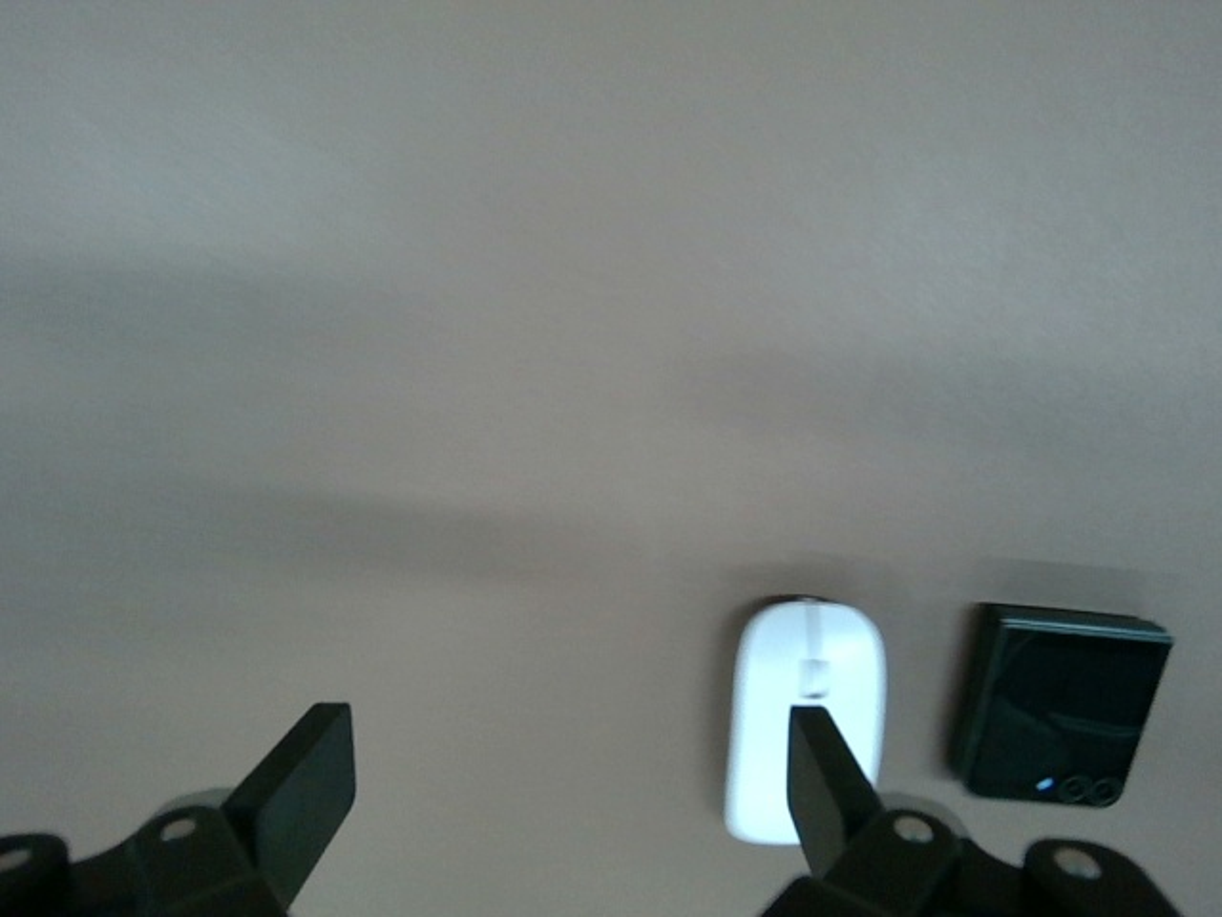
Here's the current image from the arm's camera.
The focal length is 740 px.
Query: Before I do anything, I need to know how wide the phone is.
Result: 7.5 cm.
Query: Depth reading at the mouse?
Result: 29.0 cm.
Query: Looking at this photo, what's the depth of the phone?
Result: 29.9 cm.
